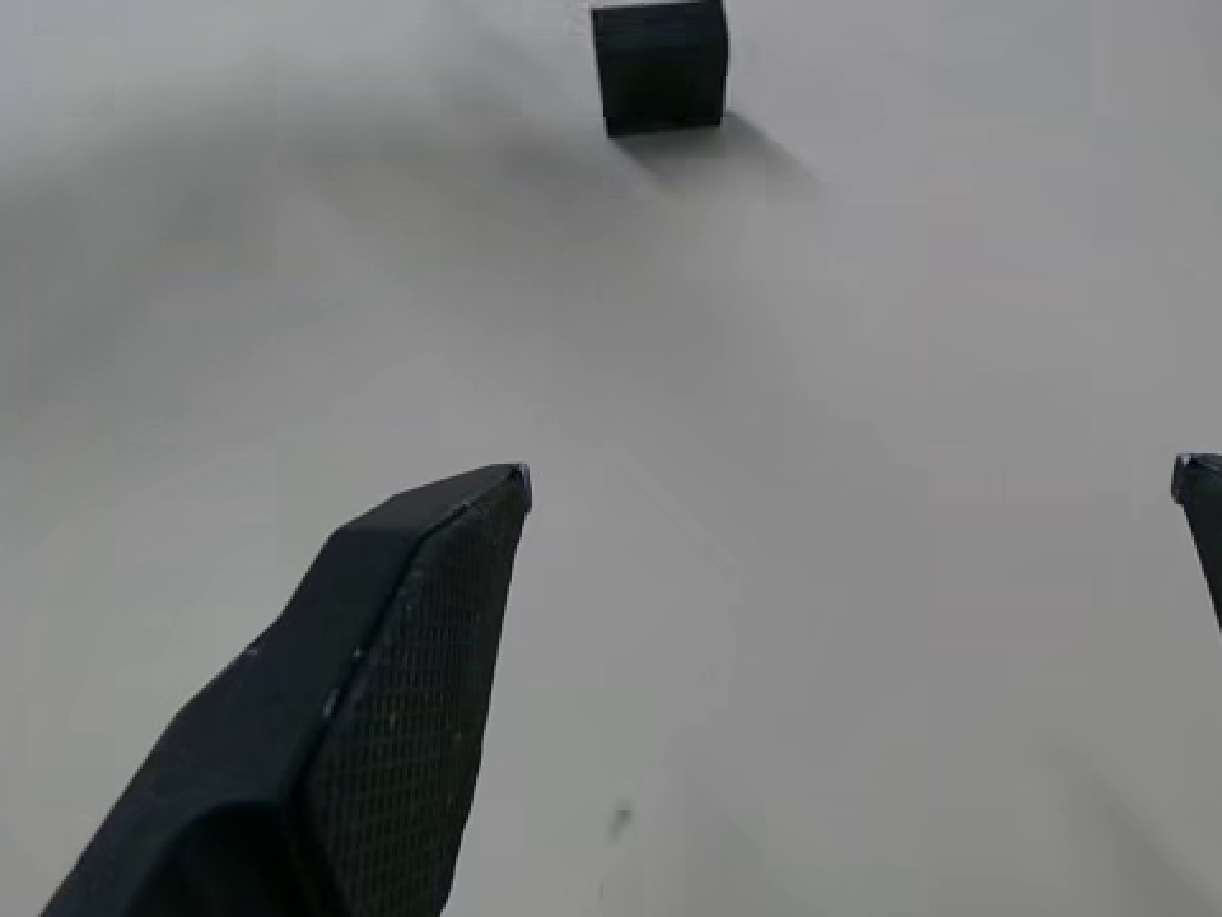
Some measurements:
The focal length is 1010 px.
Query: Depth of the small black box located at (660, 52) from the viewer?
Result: 34.3 centimeters
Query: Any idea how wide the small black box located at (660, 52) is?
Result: 4.5 centimeters
